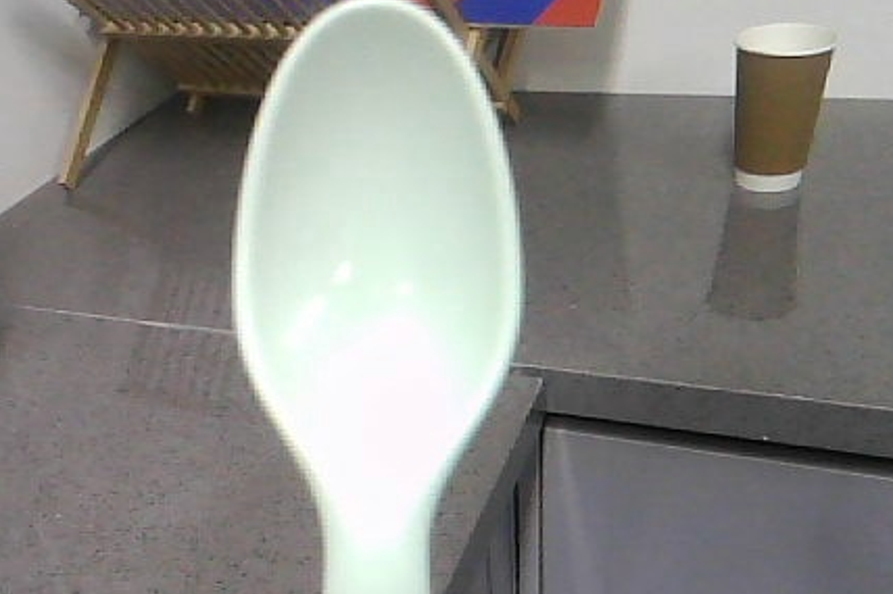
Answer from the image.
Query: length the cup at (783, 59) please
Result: About 15.3 centimeters
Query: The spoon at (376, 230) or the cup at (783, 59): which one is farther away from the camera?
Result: The cup
